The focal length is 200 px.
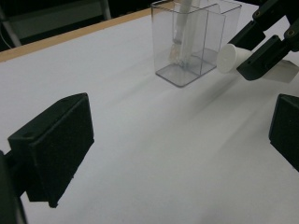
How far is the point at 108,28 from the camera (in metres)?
0.48

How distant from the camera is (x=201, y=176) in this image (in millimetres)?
187

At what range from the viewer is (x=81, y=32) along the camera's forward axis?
50.9cm

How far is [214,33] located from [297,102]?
0.23 meters

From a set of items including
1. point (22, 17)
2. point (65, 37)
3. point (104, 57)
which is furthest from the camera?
point (22, 17)

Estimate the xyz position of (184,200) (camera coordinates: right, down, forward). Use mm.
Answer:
(31, 76, 173)

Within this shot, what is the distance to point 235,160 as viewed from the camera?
0.646ft

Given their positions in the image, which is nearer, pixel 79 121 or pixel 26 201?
pixel 79 121

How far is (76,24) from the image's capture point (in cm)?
174.5

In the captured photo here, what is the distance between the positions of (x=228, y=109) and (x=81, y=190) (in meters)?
0.19

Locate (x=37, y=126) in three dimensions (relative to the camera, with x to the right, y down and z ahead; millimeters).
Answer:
(-35, 5, 67)

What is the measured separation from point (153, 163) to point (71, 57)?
0.905 ft

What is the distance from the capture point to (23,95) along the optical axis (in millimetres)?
304

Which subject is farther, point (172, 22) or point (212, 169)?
point (172, 22)

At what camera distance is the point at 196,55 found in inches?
10.80

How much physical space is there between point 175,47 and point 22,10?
1657 millimetres

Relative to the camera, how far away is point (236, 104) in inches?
10.14
